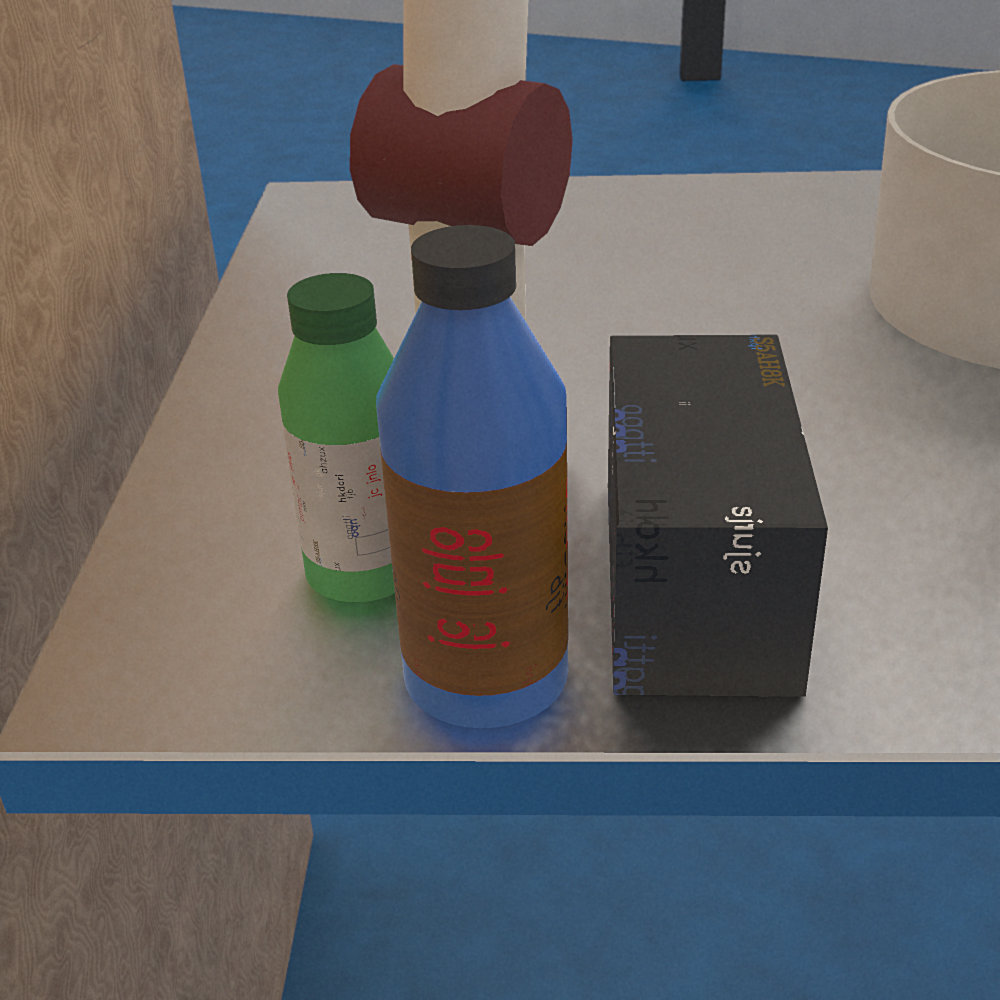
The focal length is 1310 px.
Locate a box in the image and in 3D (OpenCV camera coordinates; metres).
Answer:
(710, 519), at (0.067, 0.006, 0.416)

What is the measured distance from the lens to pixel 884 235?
667 mm

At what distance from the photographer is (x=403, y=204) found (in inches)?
19.12

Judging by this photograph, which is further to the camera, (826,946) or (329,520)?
(826,946)

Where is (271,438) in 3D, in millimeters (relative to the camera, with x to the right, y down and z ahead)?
(-105, -28, 605)

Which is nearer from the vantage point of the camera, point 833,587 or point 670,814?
point 670,814

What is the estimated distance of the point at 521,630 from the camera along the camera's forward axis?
42.5 centimetres

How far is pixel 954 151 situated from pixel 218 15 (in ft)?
11.214

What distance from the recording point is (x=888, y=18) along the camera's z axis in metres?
3.123

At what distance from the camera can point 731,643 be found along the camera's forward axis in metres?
0.440

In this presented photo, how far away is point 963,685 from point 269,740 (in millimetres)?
239

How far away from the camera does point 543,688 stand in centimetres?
44.6

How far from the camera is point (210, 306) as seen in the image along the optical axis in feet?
2.364

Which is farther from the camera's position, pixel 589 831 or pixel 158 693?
pixel 589 831

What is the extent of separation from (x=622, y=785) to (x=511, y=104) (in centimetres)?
23.8

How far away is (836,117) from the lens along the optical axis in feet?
9.398

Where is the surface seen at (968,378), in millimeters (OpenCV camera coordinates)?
(224, -58, 628)

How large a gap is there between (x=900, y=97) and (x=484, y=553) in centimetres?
41.2
